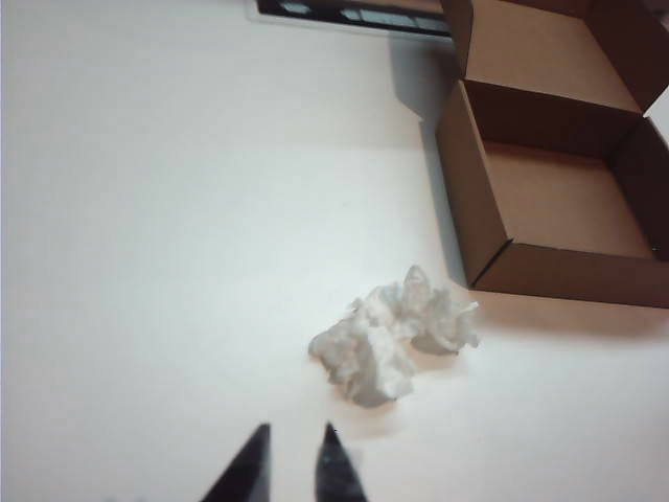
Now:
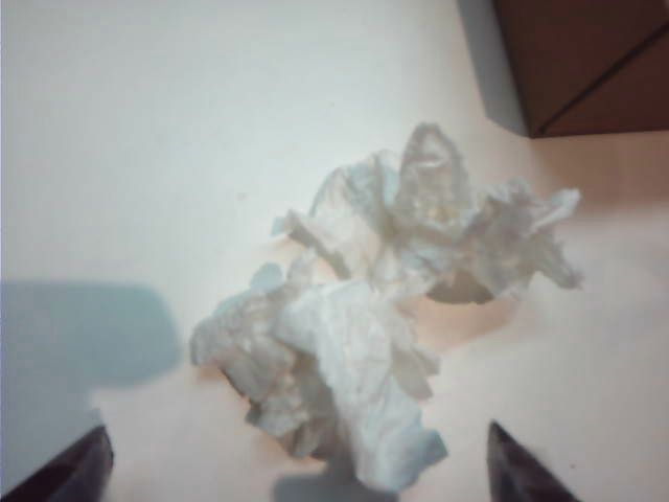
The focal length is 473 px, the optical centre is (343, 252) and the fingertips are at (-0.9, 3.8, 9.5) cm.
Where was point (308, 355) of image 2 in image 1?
[362, 341]
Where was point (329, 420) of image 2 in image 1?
[366, 374]
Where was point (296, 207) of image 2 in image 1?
[359, 296]
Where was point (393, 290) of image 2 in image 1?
[397, 335]
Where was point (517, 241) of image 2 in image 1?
[446, 310]
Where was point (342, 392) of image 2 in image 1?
[375, 354]
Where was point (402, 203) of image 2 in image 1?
[404, 297]
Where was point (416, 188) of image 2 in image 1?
[409, 290]
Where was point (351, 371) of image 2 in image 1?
[378, 351]
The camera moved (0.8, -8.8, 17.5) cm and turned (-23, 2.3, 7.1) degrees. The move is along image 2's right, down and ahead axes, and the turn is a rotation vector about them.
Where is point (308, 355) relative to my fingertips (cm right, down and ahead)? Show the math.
Same point in image 1: (362, 341)
Lens distortion: small
With the camera's turn undone = (362, 341) rotated by (23, -2.3, -7.1) degrees = (342, 147)
Disparity in y = 147 - 355 = -208 px
Pixels from centre = 147 - 252 = -105 px
Depth = (focal length × move down - pixels from centre × move ahead) / disparity = (473 × (-8.8) - (-105) × 17.5) / (-208) = (-4162.4 - (-1837.5)) / (-208) = -2324.9 / (-208) = 11.2 cm
Right of the camera = (x - centre x) × depth / focal length = (308 - 343) × 11.2 / 473 = -0.8 cm
Down from the camera = (y - centre y) × depth / focal length = (355 - 252) × 11.2 / 473 = 2.4 cm
Offset = (right, down, depth) - fingertips = (-0.8, 2.4, 11.2) - (-0.9, 3.8, 9.5) = (0.1, -1.4, 1.7) cm
Would the fingertips close on that exact spot? no
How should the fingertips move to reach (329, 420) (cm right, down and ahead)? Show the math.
Same point in image 1: (366, 374)
Lens distortion: small
With the camera's turn undone = (366, 374) rotated by (23, -2.3, -7.1) degrees = (349, 179)
Disparity in y = 179 - 420 = -241 px
Pixels from centre = 179 - 252 = -73 px
Depth = (focal length × move down - pixels from centre × move ahead) / disparity = (473 × (-8.8) - (-73) × 17.5) / (-241) = (-4162.4 - (-1277.5)) / (-241) = -2884.9 / (-241) = 12.0 cm
Right of the camera = (x - centre x) × depth / focal length = (329 - 343) × 12.0 / 473 = -0.4 cm
Down from the camera = (y - centre y) × depth / focal length = (420 - 252) × 12.0 / 473 = 4.3 cm
Offset = (right, down, depth) - fingertips = (-0.4, 4.3, 12.0) - (-0.9, 3.8, 9.5) = (0.5, 0.5, 2.5) cm
Would the fingertips close on that exact spot? no
